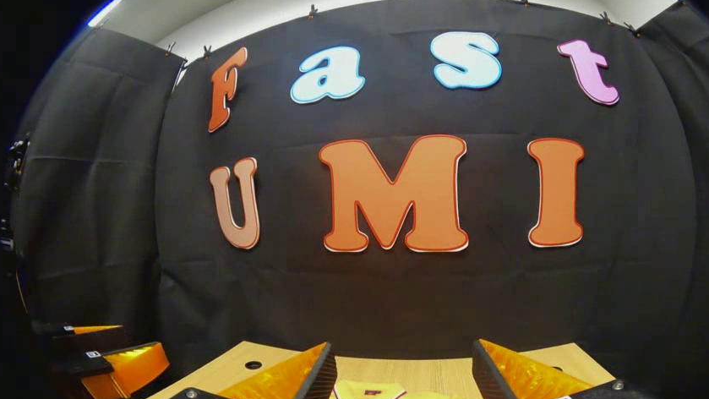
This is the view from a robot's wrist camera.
**Estimate the distance between the camera and point x=214, y=166. Give it in inches. Tell me briefly.**
That's 31.9 inches.

**In this picture, how far from the camera is point x=425, y=226 (inches)? Tell me briefly.**
I'd estimate 24.8 inches.

**Tell me the distance from the viewpoint to point x=346, y=54. Give it in inches. Tell me briefly.**
Roughly 27.9 inches.

**From this vantage point, how far off is point x=368, y=327 (inches)? Tell me briefly.**
26.8 inches from the camera.

**is the camera less than 20 inches away from point x=332, y=79**
Nope

**How far off is point x=368, y=327 from point x=346, y=54 (inches)? Tell me briefly.**
Estimated: 35.5 inches.

